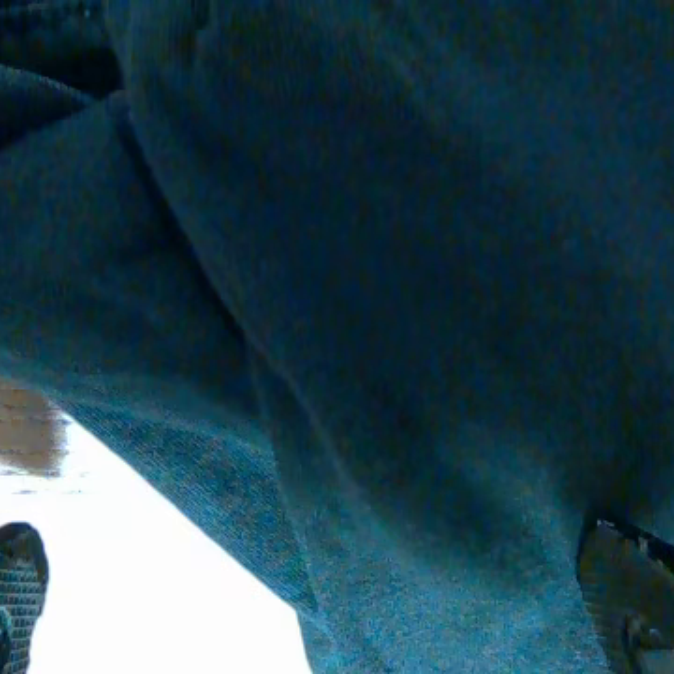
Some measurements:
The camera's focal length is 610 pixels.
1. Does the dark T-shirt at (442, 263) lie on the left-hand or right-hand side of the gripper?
right
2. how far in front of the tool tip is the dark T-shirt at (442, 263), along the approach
15 mm
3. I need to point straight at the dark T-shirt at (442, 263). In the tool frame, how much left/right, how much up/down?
right 20 mm; up 43 mm
